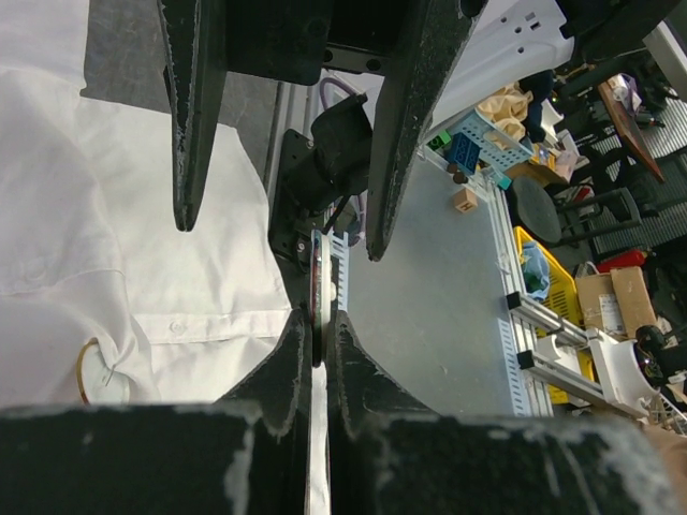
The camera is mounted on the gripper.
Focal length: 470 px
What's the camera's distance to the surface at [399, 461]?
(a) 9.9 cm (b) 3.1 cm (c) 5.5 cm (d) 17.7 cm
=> b
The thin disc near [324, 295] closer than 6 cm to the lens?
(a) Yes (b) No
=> b
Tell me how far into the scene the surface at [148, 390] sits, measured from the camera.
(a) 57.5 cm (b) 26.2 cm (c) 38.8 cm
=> b
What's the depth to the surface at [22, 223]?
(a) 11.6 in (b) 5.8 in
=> a
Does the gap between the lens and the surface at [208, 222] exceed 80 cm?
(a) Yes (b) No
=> b
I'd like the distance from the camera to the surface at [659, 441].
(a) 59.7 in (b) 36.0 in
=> b
